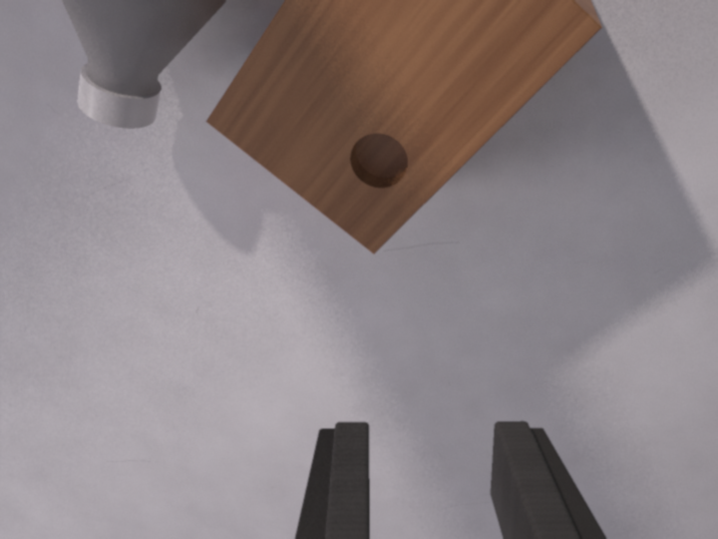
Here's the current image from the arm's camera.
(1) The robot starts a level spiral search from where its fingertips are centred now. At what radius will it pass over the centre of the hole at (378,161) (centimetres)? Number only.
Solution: 3.3
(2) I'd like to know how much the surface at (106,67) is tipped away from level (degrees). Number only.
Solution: 27
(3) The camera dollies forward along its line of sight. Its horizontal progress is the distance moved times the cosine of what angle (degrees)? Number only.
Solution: 55
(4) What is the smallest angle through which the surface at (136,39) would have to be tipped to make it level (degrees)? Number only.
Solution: 41
